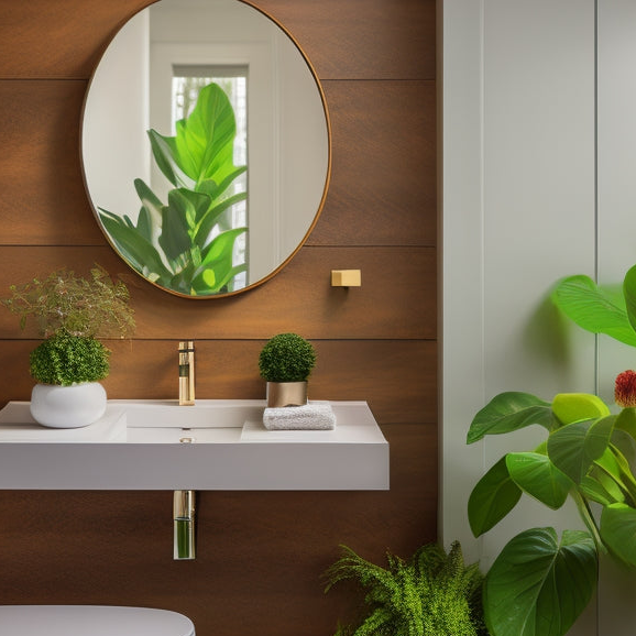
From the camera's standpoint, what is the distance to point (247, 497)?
78.3 inches

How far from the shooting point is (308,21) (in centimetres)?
202

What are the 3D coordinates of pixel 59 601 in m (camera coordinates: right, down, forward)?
(-0.67, 0.73, 1.97)

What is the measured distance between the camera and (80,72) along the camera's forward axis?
2.01m

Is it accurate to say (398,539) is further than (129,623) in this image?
Yes

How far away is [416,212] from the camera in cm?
203

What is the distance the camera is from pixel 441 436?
76.5 inches

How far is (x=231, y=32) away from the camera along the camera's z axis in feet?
6.55

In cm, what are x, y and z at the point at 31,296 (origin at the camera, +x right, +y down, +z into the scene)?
(-74, -5, 199)

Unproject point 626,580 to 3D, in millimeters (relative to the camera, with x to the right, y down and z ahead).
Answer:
(746, 634, 1854)

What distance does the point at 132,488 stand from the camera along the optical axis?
5.24 feet

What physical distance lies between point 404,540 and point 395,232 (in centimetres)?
80

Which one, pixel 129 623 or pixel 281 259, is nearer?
pixel 129 623

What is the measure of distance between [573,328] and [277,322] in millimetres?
740

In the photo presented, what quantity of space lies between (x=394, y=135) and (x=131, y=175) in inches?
26.7

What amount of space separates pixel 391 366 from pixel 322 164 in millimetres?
549

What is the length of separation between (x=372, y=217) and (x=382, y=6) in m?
0.54

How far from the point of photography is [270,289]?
202 cm

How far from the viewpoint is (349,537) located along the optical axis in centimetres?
199

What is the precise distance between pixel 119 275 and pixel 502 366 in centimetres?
100

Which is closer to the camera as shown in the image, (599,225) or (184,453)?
(184,453)
